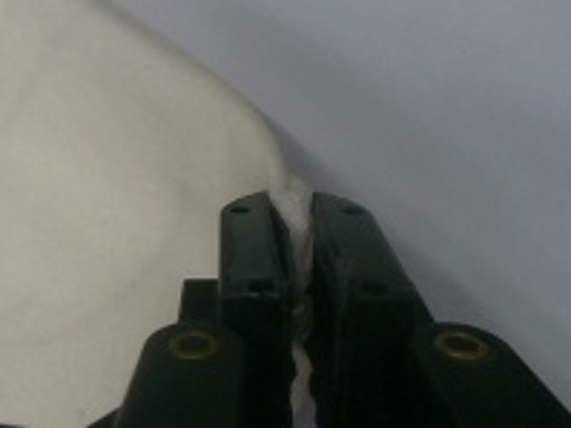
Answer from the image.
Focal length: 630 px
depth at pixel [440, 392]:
7 cm.
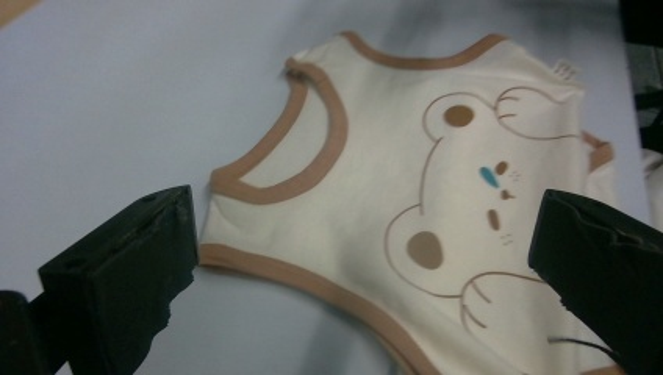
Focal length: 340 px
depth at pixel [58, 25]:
27 cm.
